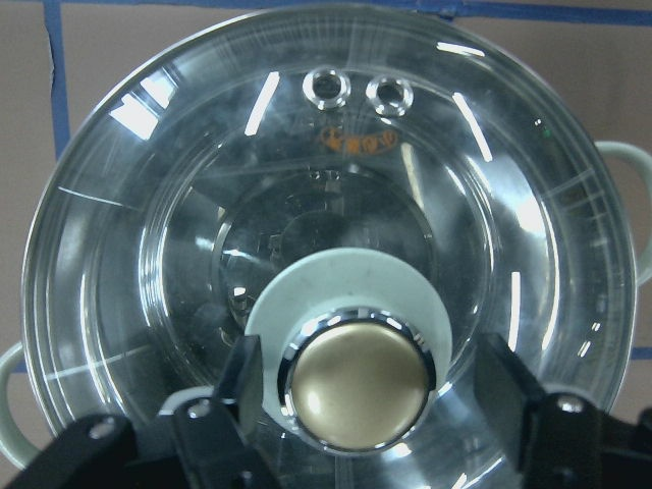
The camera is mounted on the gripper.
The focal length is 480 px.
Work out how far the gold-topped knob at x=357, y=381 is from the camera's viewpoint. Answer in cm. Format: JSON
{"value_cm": 13.0}

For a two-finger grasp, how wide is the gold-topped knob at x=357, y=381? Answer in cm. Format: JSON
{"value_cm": 3.8}

